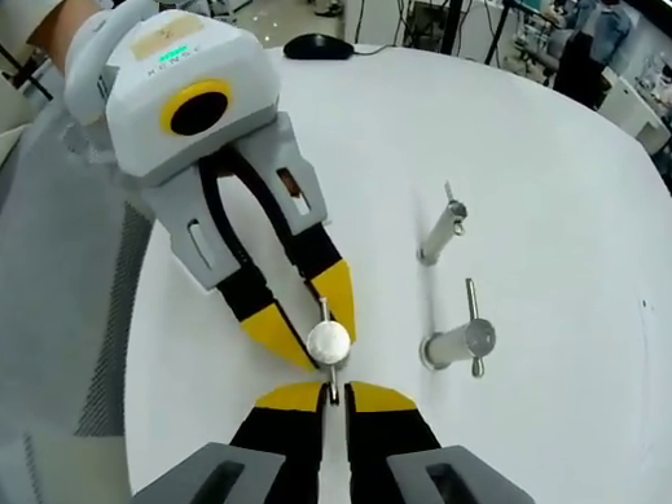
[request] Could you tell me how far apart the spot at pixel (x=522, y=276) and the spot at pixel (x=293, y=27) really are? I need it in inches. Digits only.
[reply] 127.7
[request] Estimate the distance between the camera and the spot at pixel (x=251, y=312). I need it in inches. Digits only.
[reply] 5.0
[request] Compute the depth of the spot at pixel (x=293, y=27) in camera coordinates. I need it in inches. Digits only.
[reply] 87.4
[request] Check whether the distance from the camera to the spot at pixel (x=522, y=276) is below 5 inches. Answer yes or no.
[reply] No
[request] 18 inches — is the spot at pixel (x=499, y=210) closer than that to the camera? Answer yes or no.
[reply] Yes
